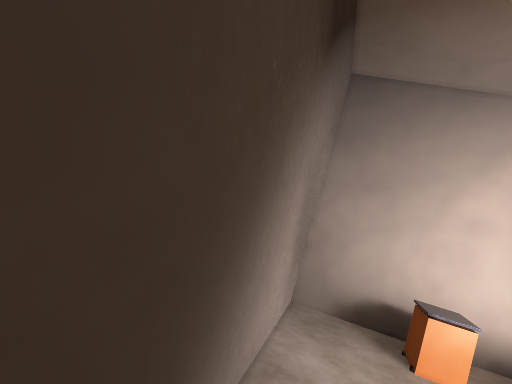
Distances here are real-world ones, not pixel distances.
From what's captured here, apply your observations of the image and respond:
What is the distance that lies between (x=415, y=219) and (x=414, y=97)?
52.28 inches

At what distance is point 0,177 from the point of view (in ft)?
0.942

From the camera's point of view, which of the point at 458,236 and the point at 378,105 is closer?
the point at 458,236

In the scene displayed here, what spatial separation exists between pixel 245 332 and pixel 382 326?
92.03 inches

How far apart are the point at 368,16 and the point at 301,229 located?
6.131ft

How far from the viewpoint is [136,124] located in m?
0.440

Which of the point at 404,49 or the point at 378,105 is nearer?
the point at 404,49

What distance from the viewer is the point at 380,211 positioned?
3.421m

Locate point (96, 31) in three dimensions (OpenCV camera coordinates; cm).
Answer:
(-17.3, -17.4, 34.3)

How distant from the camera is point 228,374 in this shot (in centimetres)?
141.2

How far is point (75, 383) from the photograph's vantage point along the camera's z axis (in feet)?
1.489

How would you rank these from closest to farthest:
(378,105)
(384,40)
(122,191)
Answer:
1. (122,191)
2. (384,40)
3. (378,105)

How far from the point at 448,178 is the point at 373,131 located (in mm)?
904

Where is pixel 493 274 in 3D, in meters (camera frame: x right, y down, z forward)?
(2.324, 0.807, 3.100)

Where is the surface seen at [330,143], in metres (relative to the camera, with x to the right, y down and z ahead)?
(0.789, -0.514, 3.356)

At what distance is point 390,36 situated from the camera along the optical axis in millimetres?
2810

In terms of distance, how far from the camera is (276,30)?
2.907 feet

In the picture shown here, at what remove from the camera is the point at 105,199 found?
1.376ft

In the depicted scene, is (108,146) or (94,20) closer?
(94,20)

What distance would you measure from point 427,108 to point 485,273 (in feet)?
5.824

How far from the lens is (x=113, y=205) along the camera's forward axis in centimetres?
43.7

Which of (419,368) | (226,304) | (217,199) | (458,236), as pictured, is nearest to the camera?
(217,199)

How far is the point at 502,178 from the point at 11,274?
393.8cm
